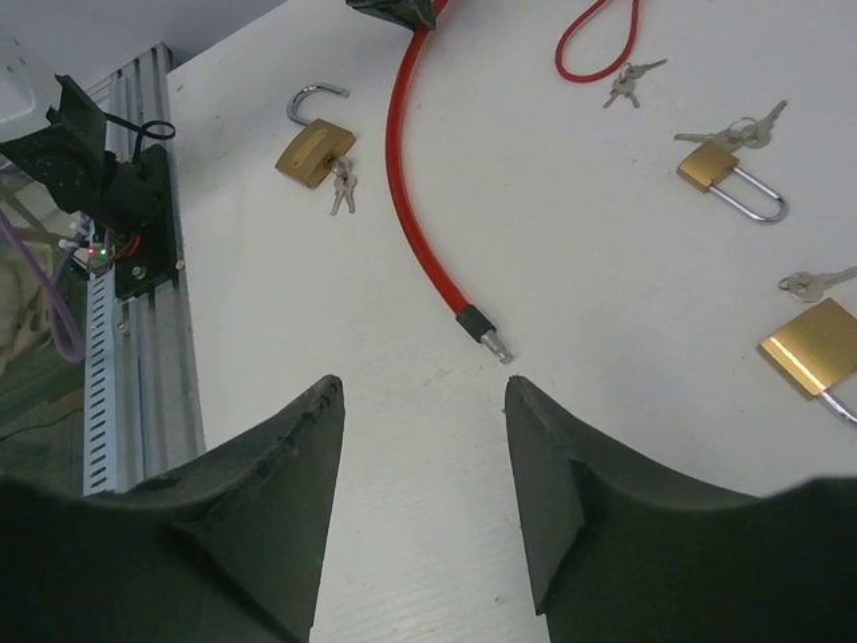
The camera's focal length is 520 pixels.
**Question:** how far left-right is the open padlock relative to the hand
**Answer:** 10.6 centimetres left

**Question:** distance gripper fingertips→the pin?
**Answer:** 21.7 centimetres

